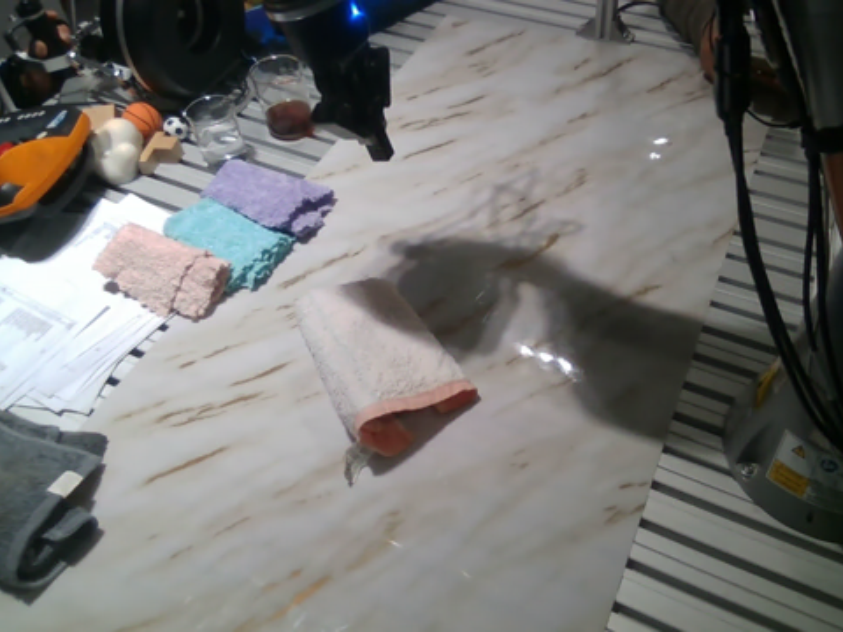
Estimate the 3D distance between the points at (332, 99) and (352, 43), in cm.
5.6
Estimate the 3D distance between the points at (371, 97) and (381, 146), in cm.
5.0
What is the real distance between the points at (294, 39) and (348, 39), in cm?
4.9
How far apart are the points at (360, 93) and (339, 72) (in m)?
0.03
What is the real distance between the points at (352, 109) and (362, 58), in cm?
4.9
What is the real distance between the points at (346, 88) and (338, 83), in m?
0.01
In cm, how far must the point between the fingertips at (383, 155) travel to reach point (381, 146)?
2.4
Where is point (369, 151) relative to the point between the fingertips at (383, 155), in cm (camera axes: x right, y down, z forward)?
-1.2, 0.1, -2.1
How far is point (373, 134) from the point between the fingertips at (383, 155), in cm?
3.6
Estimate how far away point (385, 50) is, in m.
0.81
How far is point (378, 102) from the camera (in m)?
0.81
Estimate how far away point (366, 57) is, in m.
0.78
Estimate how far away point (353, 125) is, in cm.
77.5
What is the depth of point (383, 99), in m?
0.82
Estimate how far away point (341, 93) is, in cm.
75.9
